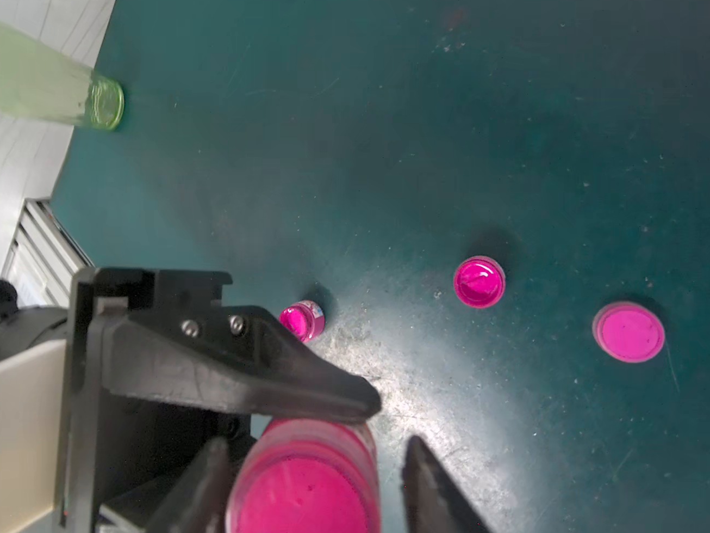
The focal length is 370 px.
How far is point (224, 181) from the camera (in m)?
0.392
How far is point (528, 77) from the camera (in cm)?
26.0
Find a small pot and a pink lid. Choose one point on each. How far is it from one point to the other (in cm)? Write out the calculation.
Small pot: pixel (301, 319), depth ≈ 31.7 cm
Pink lid: pixel (306, 509), depth ≈ 7.6 cm
Offset in the image plane ≈ 0.7 cm
Depth offset = 31.7 − 7.6 = 24.1 cm
Total distance = √(offset in the image plane² + depth offset²) = √(0.7² + 24.1²) = 24.1 cm
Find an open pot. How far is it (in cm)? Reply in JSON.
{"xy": [478, 281], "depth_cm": 25.6}
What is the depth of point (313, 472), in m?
0.078
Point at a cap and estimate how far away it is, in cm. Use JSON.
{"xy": [627, 332], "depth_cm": 22.6}
